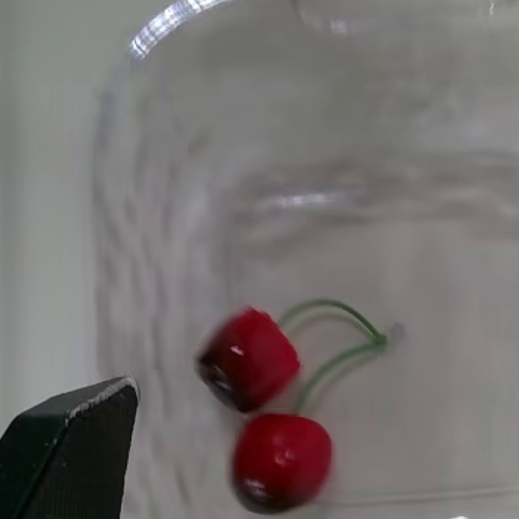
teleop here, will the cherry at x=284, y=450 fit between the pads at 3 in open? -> Yes.
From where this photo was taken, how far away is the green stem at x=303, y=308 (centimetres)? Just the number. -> 18.5
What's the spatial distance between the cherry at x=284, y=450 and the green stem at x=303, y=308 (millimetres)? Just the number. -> 48
